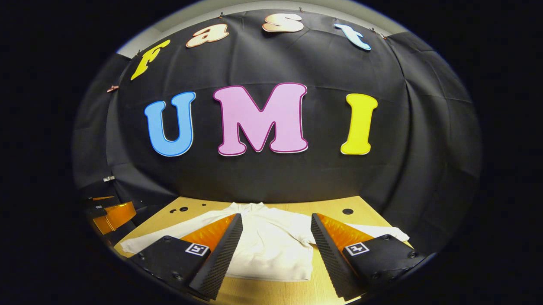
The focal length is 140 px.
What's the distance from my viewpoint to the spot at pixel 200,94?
476 millimeters.
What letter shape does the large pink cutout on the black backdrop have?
The letter M
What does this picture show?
A fisheye view of two gripper fingers over a light wooden table with a white cloth item on it, in front of a black curtain decorated with colourful letters spelling "Fast UMI".
